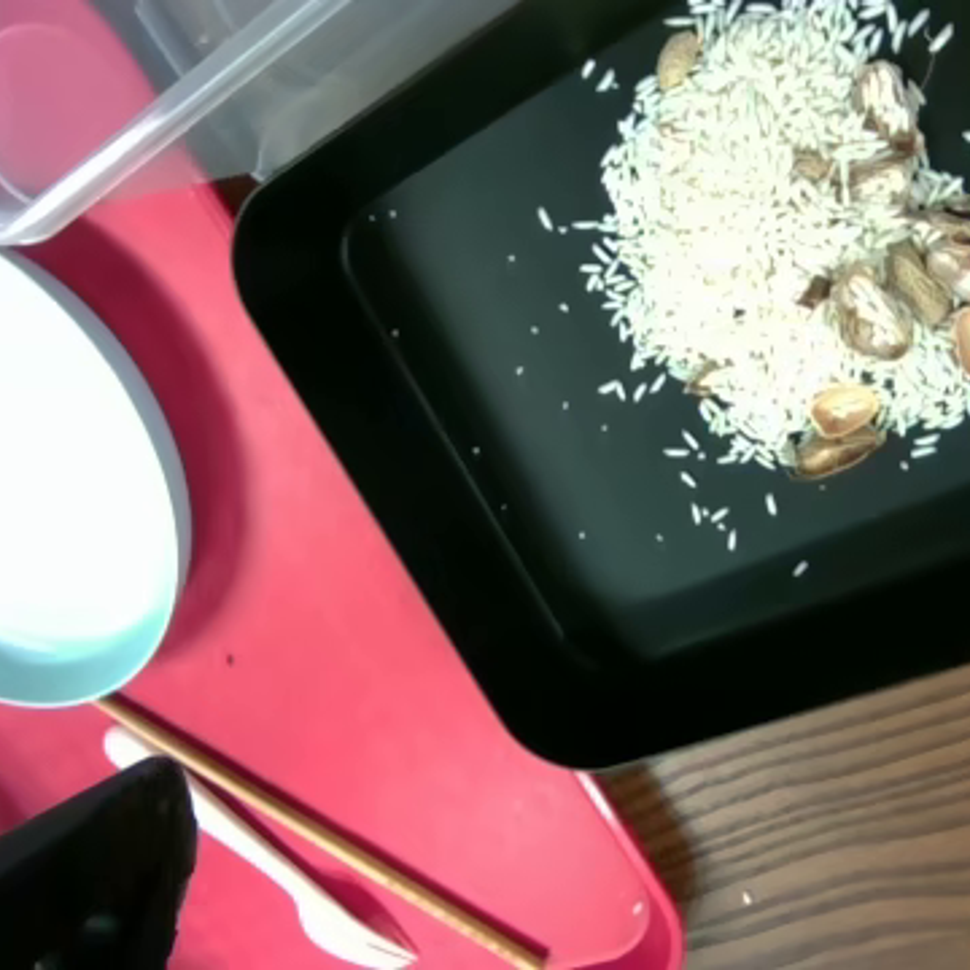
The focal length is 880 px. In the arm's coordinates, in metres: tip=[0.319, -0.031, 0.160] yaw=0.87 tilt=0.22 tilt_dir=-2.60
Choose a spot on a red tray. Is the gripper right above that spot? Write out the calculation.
Red tray: at (308, 677)
Going straight down, the gripper lands at: (732, 405)
Gap right in the image ≈ -0.151 m
Gap up in the image ≈ -0.116 m
Image right, in the arm's axes = (cos(yaw), sin(yaw)) = (cos(0.87), sin(0.87)) = (0.645, 0.764)
Image up, in the arm's axes = (-sin(yaw), cos(yaw)) = (-0.764, 0.645)
Move = gap right * image right + gap up * image up = -0.151 * (0.645, 0.764) + (-0.116) * (-0.764, 0.645) = (-0.009, -0.190) m
Goal = tip + move = (0.319, -0.031) + (-0.009, -0.190) = (0.310, -0.221) m
Distance to move = sqrt((-0.009)^2 + (-0.190)^2) = 0.190 m
Lined up (within 0.02 m)? 0.190 >= 0.02, so no
